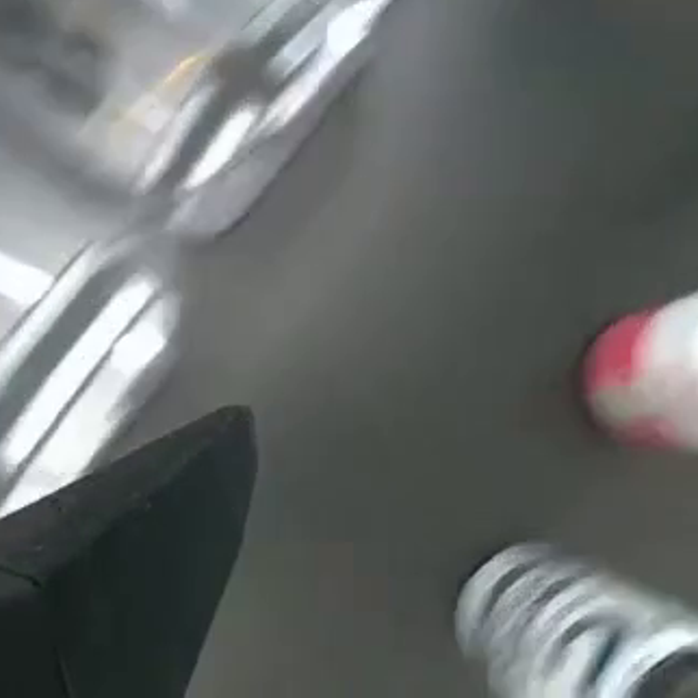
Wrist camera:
if the hand moves 1.4 inches straight ahead, does it still fall short of the grey can
Answer: yes
how much do i slide the jaws over and up or down so they're lined up on the grey can
Answer: 1.2 inches right, then 4.0 inches down
